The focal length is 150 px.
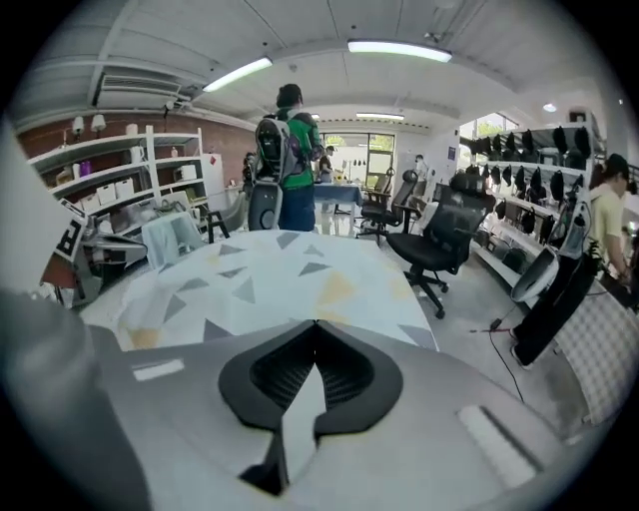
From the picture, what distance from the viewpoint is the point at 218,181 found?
2712mm

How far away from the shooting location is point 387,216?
1809 mm

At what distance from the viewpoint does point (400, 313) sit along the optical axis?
204mm

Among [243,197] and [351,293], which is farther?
[243,197]

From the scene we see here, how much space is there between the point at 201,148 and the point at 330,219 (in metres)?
3.125

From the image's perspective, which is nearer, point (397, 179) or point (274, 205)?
point (274, 205)

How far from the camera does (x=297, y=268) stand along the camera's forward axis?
1.020ft

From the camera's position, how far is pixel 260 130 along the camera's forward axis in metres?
0.845

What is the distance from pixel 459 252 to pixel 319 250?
107.1cm

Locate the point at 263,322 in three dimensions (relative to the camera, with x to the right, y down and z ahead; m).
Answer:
(-0.080, 0.107, 0.194)

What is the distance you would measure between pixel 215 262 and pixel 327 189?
1.769 m

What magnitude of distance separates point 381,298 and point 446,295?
1.463 m

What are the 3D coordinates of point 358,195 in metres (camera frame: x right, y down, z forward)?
(0.486, -0.647, 1.747)

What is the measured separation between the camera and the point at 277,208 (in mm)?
1040

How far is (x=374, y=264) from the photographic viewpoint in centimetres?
32.3

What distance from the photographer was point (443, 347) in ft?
2.395

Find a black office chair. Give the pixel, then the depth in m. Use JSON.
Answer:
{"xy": [443, 235], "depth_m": 1.063}

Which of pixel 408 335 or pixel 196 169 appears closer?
pixel 408 335
